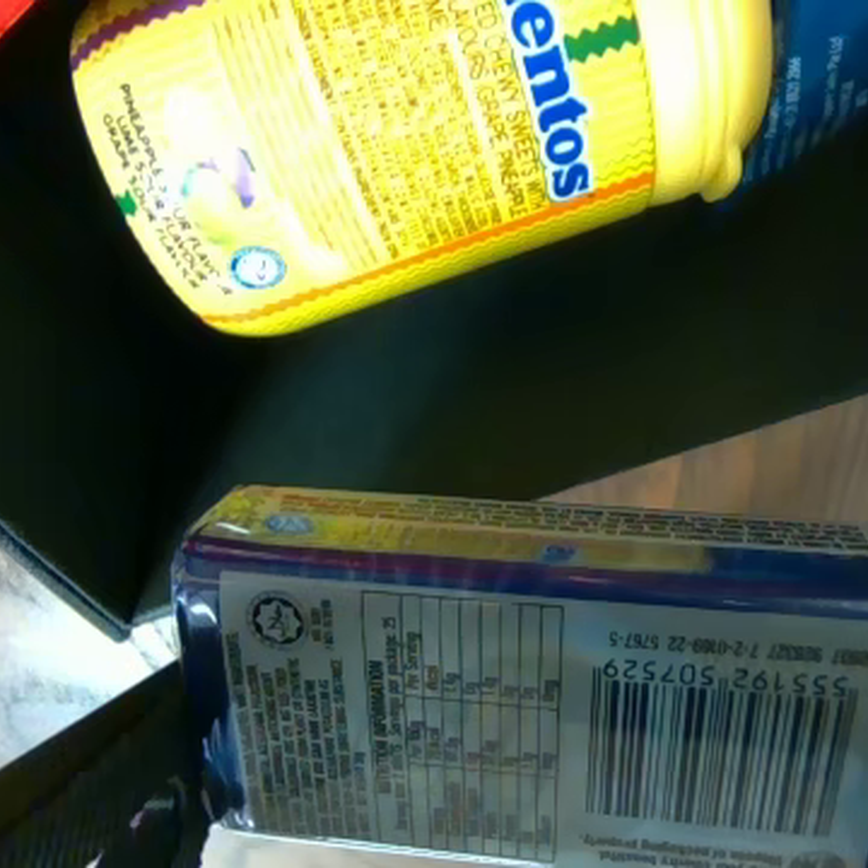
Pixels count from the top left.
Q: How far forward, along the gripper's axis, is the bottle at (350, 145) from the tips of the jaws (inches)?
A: about 1.4 inches
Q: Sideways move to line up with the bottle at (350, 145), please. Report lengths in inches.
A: left 0.9 inches
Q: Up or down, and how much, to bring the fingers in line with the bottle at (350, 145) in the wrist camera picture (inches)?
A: up 2.5 inches
